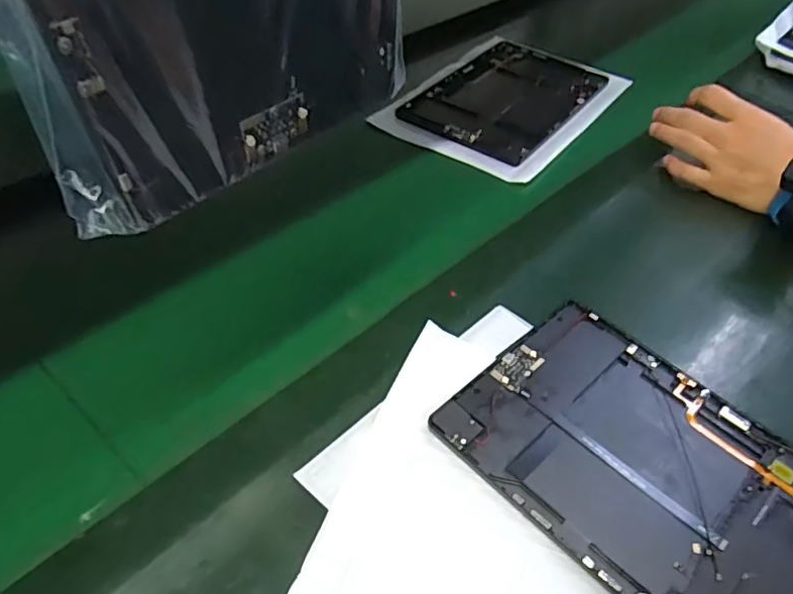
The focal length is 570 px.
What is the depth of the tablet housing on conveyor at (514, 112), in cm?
65.8
